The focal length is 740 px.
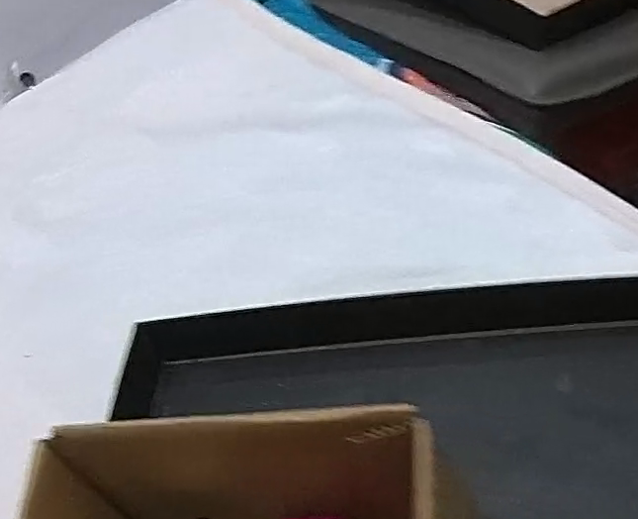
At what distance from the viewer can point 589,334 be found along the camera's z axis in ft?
1.12

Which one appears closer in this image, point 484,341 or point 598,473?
point 598,473

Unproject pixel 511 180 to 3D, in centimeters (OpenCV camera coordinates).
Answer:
(11.3, -4.9, 42.9)

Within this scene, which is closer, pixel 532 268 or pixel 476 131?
pixel 532 268

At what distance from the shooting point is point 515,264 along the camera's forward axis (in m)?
0.39

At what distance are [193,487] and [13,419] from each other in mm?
187

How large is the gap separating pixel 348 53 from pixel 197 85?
4.97 inches

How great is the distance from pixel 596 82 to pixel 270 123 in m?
0.25

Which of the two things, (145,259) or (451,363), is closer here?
(451,363)

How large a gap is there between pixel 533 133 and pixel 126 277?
312mm

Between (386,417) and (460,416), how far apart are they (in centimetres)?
11.2

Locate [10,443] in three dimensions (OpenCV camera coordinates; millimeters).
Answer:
(-184, 96, 394)

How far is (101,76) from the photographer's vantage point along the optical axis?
665 millimetres

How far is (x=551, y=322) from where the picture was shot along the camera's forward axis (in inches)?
13.62

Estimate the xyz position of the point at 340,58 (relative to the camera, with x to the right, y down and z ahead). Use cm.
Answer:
(1.2, -15.8, 56.8)

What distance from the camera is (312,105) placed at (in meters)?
0.54

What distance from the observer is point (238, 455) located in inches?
10.06

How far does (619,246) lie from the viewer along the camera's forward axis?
0.38 meters

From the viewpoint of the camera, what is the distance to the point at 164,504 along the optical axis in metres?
0.29

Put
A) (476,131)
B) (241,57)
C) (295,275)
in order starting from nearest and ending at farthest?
(295,275) < (476,131) < (241,57)

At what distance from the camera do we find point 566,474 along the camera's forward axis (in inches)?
11.73

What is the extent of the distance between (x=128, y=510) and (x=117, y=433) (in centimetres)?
5.8

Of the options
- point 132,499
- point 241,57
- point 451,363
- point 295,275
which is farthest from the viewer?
point 241,57
